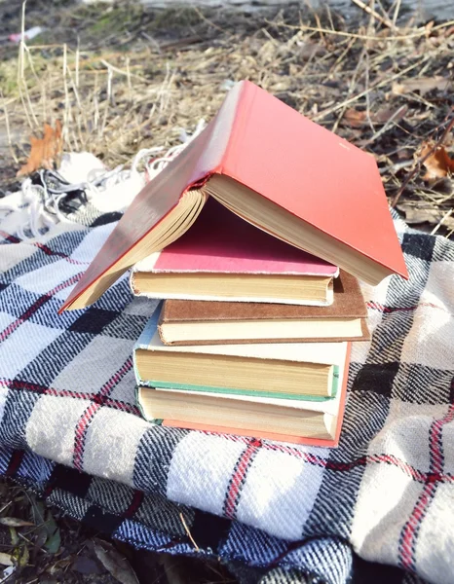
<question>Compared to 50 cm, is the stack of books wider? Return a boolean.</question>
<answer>False</answer>
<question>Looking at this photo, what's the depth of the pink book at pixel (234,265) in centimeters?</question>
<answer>About 64.2 cm.</answer>
